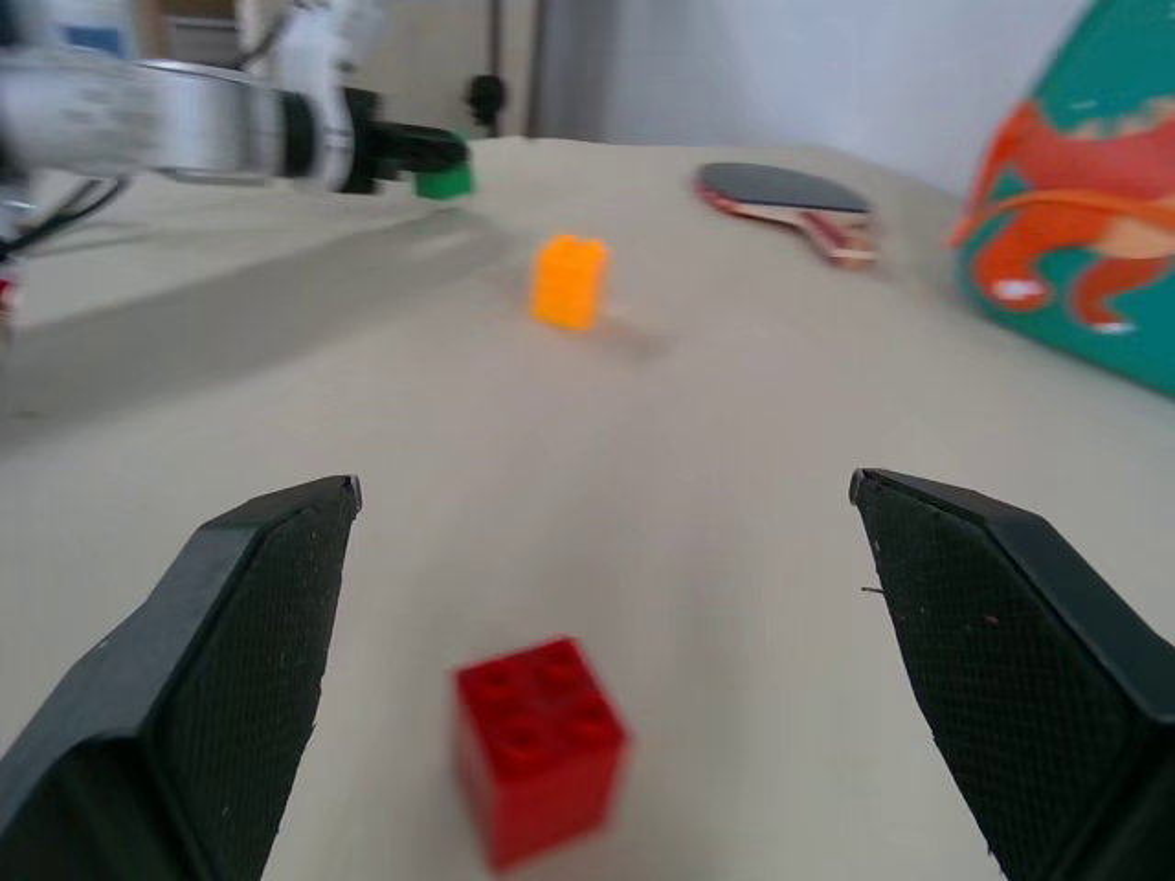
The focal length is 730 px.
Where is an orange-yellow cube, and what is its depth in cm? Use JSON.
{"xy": [573, 265], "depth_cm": 37.4}
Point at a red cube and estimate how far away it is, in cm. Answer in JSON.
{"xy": [540, 733], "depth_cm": 15.0}
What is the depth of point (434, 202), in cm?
53.0
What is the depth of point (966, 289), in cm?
47.0
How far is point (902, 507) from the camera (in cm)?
9.0
